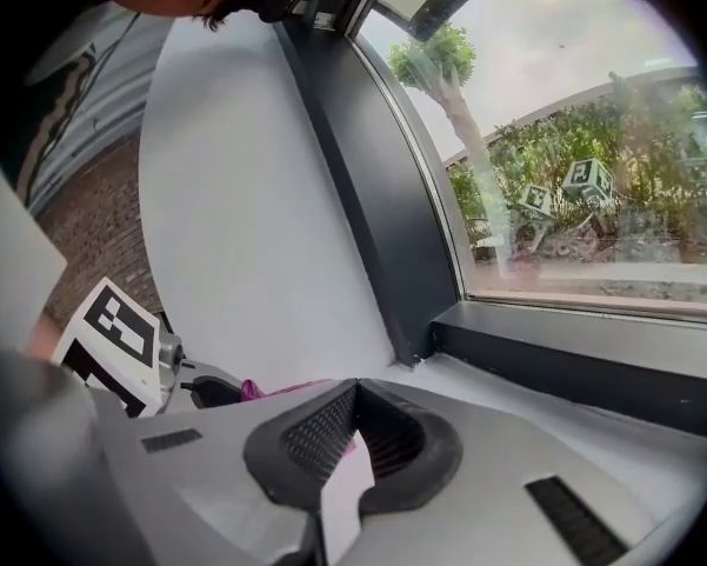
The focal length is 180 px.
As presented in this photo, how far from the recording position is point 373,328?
243 millimetres

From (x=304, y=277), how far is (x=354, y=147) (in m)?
0.172

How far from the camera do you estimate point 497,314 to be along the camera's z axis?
17.4cm

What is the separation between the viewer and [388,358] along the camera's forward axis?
252mm

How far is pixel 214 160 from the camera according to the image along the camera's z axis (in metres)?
0.170

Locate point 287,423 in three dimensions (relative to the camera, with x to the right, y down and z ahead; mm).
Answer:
(-26, 54, 56)

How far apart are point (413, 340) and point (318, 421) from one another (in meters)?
0.176

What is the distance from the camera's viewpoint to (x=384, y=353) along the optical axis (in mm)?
249

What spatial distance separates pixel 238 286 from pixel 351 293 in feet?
0.454

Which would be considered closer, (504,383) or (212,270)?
(504,383)

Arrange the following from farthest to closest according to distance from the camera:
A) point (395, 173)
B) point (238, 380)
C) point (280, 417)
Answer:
point (395, 173)
point (238, 380)
point (280, 417)

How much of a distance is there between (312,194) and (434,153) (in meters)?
0.190

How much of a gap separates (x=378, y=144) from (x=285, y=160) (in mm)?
123

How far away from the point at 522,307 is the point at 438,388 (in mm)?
142

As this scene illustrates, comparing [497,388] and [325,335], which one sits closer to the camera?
[497,388]

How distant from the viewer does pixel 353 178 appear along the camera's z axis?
189 millimetres

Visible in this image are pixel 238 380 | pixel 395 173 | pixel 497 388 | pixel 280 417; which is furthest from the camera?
pixel 395 173

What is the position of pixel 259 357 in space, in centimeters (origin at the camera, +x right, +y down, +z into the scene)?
(-11.5, 8.9, 19.4)

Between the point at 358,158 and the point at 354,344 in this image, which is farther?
the point at 354,344

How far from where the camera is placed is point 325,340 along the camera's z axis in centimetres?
22.2

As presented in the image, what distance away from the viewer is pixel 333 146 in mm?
191

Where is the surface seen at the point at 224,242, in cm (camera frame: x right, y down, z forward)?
(-15.0, -4.7, 18.0)

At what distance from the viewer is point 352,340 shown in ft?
0.767
